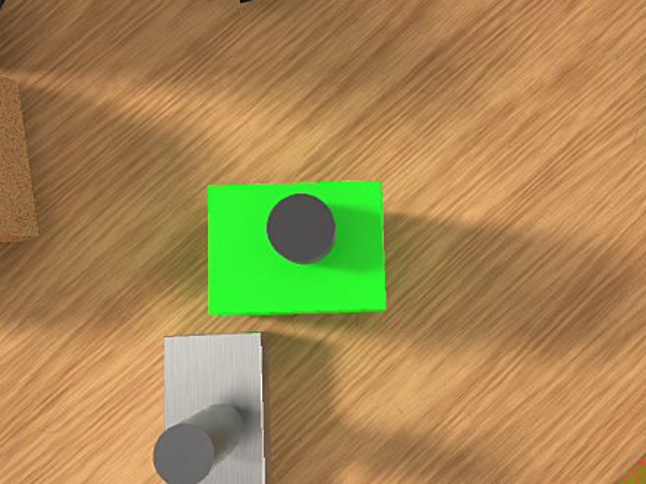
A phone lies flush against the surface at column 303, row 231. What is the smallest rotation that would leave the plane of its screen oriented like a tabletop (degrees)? 0
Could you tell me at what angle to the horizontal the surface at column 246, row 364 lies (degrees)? 0
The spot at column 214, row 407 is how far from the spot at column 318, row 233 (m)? 0.09
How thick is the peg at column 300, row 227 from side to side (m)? 0.02
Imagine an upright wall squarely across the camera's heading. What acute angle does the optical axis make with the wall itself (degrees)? 7
